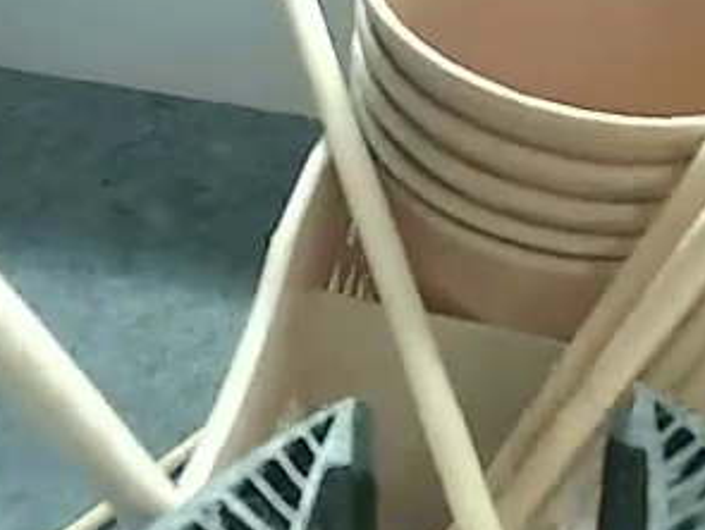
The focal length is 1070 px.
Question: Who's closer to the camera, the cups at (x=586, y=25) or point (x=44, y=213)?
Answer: cups at (x=586, y=25)

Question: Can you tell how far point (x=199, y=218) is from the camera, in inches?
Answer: 16.7

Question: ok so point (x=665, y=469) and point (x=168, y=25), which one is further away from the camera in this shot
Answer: point (x=168, y=25)

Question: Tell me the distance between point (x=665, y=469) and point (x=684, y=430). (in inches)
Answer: 0.3

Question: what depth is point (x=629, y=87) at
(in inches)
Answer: 8.0

